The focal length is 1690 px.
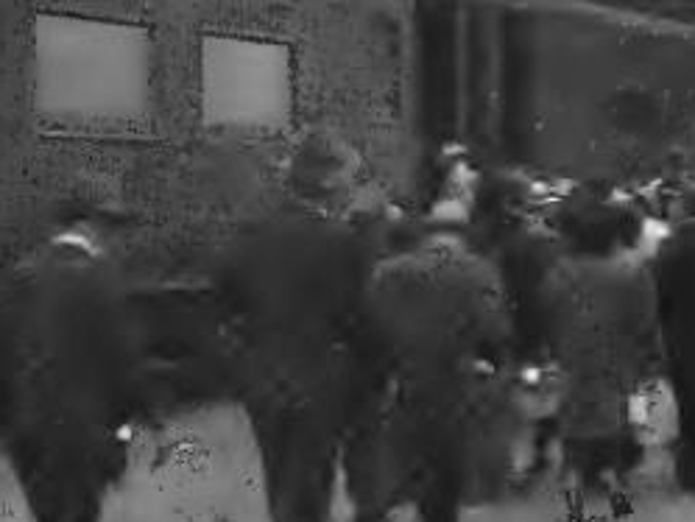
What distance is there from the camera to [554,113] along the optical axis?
14772mm

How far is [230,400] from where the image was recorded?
1209 cm

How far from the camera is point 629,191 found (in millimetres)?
11449

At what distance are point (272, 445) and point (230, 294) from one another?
561 millimetres

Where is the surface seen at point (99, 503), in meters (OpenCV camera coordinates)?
(-0.82, 0.80, 5.61)

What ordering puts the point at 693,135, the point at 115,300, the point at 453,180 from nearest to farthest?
1. the point at 115,300
2. the point at 453,180
3. the point at 693,135

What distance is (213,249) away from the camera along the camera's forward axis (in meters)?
10.9

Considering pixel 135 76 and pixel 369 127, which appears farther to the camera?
pixel 369 127

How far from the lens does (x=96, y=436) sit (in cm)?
550

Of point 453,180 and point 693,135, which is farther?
point 693,135

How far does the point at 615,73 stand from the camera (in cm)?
1607

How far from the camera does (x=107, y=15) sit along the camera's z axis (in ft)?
32.4

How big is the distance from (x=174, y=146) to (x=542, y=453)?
2.95 metres

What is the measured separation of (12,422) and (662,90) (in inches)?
495

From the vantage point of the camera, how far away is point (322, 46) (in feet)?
38.9

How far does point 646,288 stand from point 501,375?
102 centimetres

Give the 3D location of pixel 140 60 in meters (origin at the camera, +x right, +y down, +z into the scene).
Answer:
(-1.24, -1.21, 10.13)

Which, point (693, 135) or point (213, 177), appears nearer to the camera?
point (213, 177)

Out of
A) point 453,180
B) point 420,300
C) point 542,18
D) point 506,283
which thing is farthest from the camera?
point 542,18

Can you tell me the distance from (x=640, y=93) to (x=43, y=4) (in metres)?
8.46

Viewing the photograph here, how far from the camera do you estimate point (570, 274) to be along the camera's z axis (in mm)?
8380

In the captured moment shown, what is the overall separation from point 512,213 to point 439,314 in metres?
2.45

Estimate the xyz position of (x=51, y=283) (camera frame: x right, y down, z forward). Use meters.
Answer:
(-0.95, 0.07, 5.42)
